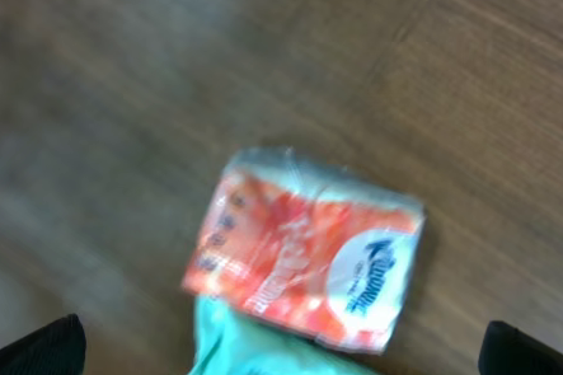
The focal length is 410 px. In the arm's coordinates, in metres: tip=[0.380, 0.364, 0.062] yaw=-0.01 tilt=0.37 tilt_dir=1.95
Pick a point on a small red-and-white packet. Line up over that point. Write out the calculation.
Small red-and-white packet: pixel (309, 234)
Where the gripper would land: (301, 281)
Error right in the image ≈ 0.002 m
Error up in the image ≈ 0.016 m
Image right, in the arm's axes = (cos(yaw), sin(yaw)) = (cos(-0.01), sin(-0.01)) = (1.000, -0.010)
Image up, in the arm's axes = (-sin(yaw), cos(yaw)) = (0.010, 1.000)
Move = error right × image right + error up × image up = 0.002 × (1.000, -0.010) + 0.016 × (0.010, 1.000) = (0.002, 0.016) m
Target = tip + move = (0.380, 0.364) + (0.002, 0.016) = (0.382, 0.380) m
Distance to move = √(0.002² + 0.016²) = 0.016 m
Lined up to begin with (within 0.02 m)? 0.016 < 0.02, so yes
